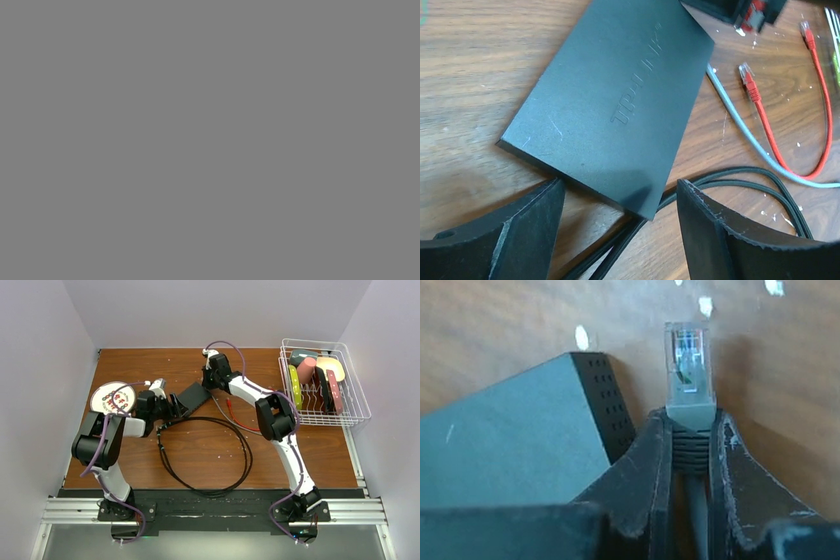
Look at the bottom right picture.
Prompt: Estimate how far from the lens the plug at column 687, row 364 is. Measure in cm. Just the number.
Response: 12.5

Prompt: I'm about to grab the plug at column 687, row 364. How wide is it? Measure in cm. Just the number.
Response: 1.1

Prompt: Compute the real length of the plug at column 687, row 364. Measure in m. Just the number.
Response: 0.027

